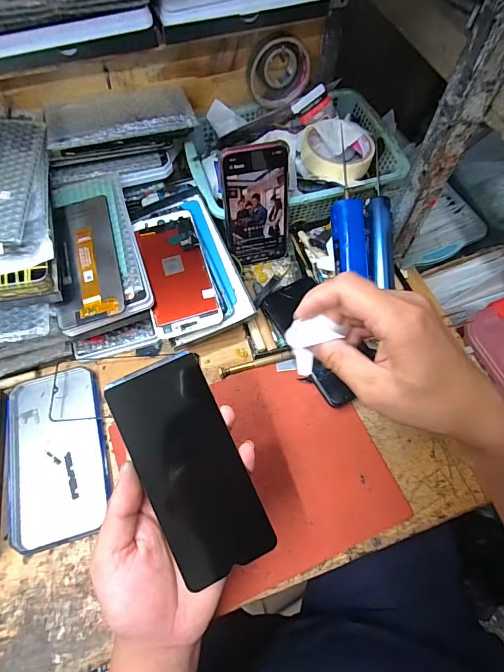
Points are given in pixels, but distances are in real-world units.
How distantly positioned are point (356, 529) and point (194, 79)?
0.555m

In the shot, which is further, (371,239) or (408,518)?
(371,239)

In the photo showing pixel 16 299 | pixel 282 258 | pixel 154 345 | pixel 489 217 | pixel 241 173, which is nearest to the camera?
pixel 16 299

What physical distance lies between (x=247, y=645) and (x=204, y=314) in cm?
39.1

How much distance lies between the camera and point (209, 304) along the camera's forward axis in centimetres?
42.4

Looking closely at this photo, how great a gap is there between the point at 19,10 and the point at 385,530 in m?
0.564

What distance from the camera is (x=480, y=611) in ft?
2.425

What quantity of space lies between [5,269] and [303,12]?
40.1cm

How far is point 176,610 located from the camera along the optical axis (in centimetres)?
25.7

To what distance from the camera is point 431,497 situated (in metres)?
0.383

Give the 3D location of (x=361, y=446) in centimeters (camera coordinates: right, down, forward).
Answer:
(11.5, 11.7, 40.2)

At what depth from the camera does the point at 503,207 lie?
2.121ft

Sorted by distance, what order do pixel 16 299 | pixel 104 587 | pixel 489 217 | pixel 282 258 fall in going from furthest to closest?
pixel 489 217 → pixel 282 258 → pixel 16 299 → pixel 104 587

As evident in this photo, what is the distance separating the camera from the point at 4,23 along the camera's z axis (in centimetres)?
32.4

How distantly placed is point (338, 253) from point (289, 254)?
0.248ft

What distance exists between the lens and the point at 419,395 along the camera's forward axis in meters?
0.238

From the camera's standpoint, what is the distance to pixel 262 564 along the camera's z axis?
35.3 centimetres

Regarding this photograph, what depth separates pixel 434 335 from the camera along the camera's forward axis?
0.760 feet

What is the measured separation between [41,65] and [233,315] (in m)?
0.310

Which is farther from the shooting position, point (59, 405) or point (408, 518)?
point (59, 405)

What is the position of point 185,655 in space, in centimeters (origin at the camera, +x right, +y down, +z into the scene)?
(-4.6, 22.1, 26.4)

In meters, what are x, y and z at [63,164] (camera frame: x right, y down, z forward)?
(-0.223, -0.203, 0.452)

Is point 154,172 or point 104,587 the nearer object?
point 104,587
